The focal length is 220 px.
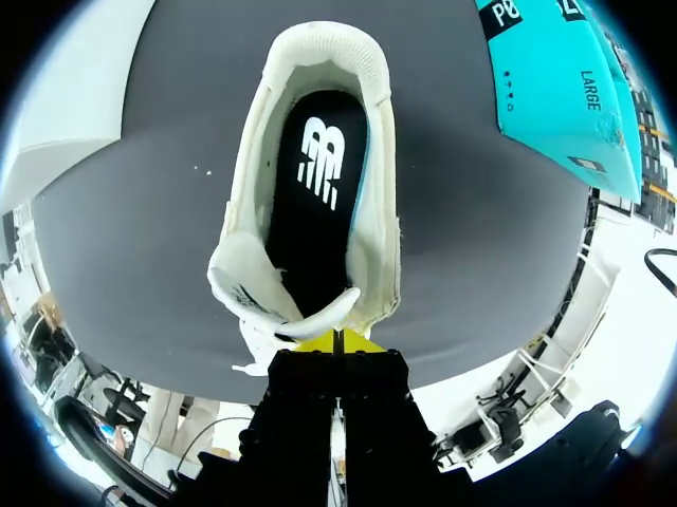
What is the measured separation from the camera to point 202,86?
12.8cm

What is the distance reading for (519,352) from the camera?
1.84 m

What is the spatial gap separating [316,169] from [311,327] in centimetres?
10.6

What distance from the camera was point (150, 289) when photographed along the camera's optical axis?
0.19m

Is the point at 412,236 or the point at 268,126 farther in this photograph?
the point at 412,236

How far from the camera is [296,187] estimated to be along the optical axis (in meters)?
0.15

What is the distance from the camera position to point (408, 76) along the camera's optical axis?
0.15 meters

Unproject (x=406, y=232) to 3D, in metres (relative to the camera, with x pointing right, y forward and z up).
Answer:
(0.063, 0.207, 0.016)

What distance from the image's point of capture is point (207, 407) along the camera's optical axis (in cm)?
81.0

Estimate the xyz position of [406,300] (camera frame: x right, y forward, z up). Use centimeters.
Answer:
(7.4, 23.7, -5.7)

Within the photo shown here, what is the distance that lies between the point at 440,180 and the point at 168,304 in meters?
0.32

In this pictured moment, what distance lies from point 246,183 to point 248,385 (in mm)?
294

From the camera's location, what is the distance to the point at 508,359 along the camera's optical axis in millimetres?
1828

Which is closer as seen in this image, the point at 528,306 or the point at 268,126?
the point at 268,126

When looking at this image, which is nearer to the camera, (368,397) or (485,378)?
(368,397)

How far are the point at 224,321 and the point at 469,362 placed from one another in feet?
1.33

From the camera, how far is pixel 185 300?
0.20 meters

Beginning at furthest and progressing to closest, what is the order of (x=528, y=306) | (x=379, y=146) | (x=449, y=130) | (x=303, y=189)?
1. (x=528, y=306)
2. (x=449, y=130)
3. (x=303, y=189)
4. (x=379, y=146)

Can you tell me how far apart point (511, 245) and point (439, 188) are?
0.15 metres

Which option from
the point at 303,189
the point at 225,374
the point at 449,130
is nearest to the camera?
the point at 303,189

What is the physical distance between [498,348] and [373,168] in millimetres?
452

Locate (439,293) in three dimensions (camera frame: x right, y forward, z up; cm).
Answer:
(11.7, 24.2, -5.2)

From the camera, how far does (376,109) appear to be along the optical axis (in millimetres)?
82
